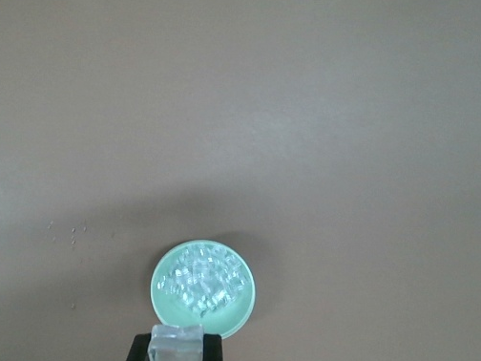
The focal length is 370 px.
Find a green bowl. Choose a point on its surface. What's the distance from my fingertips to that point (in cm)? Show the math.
Where the fingertips would meet: pixel (177, 354), depth: about 16.4 cm
Green bowl: pixel (228, 319), depth: about 49.1 cm
Forward = object depth - fingertip depth = 49.1 - 16.4 = 32.7 cm
Right of the fingertips: about 4.7 cm
Down from the fingertips: about 7.2 cm
Total distance = sqrt(forward^2 + right^2 + down^2) = sqrt(32.7^2 + 4.7^2 + 7.2^2) = 33.8 cm
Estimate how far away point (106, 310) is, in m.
0.539
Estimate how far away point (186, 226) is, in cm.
51.4
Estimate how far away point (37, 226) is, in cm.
52.5
